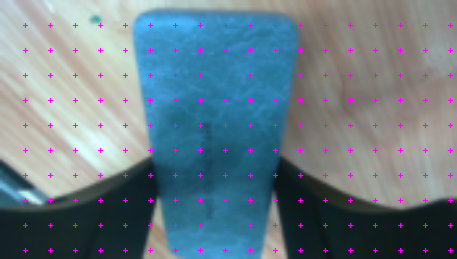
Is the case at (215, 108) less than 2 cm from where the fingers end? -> no
